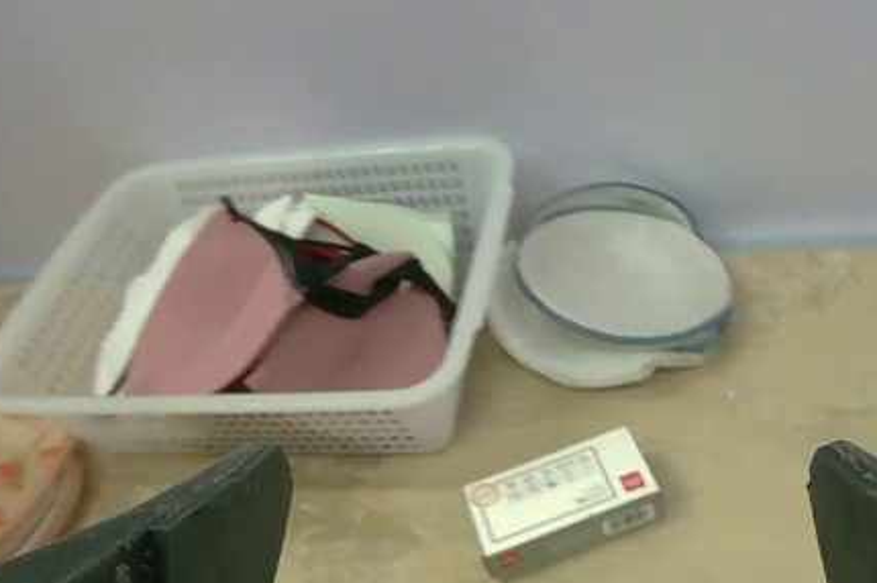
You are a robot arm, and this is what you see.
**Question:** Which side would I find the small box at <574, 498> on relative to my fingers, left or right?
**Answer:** Right for the small box at <574, 498>.

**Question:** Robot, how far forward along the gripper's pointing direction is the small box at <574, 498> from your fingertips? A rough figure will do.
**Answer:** About 7 inches along the axis.

